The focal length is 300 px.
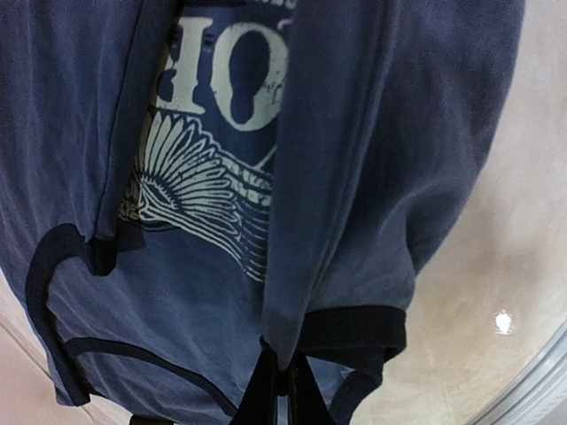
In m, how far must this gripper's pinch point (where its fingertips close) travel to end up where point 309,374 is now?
0.020

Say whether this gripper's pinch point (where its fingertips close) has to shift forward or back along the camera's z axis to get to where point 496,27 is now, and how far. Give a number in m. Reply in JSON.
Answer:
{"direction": "back", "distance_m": 0.017}

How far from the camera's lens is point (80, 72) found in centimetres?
10.2

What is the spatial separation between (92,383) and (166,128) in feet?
0.859

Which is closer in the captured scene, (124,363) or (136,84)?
(136,84)

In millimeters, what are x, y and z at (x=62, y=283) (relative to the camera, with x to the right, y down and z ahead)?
(-145, 50, 159)

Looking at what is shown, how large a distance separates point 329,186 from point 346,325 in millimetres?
54

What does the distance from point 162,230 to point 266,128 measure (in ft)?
0.227

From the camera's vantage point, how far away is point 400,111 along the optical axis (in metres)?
0.089

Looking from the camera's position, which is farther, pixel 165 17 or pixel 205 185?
pixel 205 185

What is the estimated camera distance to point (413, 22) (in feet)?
0.255

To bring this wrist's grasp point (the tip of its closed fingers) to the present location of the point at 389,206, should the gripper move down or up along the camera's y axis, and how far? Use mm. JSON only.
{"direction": "up", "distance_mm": 53}

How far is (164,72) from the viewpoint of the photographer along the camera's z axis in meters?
0.101

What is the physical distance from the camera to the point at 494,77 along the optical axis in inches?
3.33

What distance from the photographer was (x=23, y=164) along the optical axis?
4.90 inches

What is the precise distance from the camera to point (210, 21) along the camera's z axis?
9.2 centimetres

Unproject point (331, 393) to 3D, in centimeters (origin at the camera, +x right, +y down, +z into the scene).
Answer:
(3.0, 11.2, 15.6)

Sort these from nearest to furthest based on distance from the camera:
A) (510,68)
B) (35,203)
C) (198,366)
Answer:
1. (510,68)
2. (35,203)
3. (198,366)

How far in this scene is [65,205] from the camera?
0.129 meters

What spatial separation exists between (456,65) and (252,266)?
0.114m

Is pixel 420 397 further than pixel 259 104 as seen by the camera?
Yes

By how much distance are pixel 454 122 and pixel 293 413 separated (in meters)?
0.103

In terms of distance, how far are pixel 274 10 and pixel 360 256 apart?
9.2 centimetres

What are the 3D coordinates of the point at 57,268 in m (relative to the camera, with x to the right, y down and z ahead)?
(-0.144, 0.039, 0.154)

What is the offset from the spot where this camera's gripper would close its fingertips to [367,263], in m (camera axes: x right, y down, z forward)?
(0.031, -0.032, 0.014)

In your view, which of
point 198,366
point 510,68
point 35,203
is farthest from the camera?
point 198,366

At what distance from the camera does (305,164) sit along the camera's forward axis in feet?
0.297
